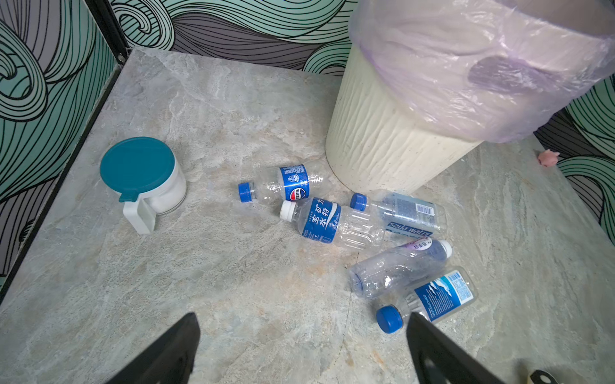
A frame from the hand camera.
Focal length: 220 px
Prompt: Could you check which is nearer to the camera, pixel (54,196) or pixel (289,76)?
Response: pixel (54,196)

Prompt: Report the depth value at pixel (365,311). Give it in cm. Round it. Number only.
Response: 33

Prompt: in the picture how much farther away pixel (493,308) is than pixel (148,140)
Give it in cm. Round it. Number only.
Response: 7

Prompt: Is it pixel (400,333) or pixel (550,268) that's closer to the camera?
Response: pixel (400,333)

